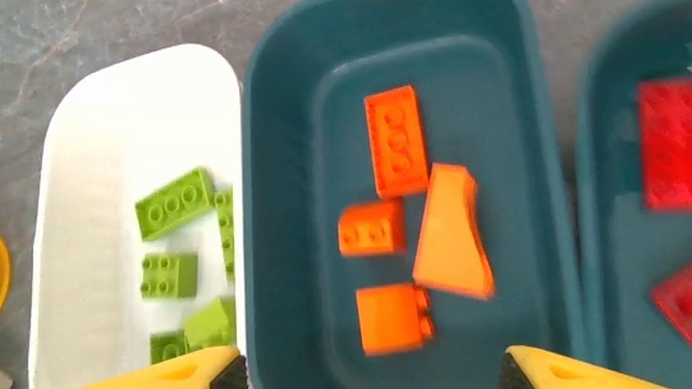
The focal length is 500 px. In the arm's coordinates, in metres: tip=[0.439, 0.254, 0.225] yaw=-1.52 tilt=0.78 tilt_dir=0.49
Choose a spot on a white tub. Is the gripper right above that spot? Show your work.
White tub: at (86, 173)
Where the gripper would land: (515, 323)
Offset right in the picture: about -0.295 m
Offset up in the picture: about 0.105 m
Picture right, in the arm's axes = (cos(yaw), sin(yaw)) = (cos(-1.52), sin(-1.52)) = (0.051, -0.999)
Picture up, in the arm's axes = (-sin(yaw), cos(yaw)) = (0.999, 0.051)
Move = offset right * picture right + offset up * picture up = -0.295 * (0.051, -0.999) + 0.105 * (0.999, 0.051) = (0.090, 0.300) m
Target = tip + move = (0.439, 0.254) + (0.090, 0.300) = (0.529, 0.554) m
Length of the move = sqrt(0.090^2 + 0.300^2) = 0.313 m
Lined up (within 0.02 m)? 0.313 >= 0.02, so no
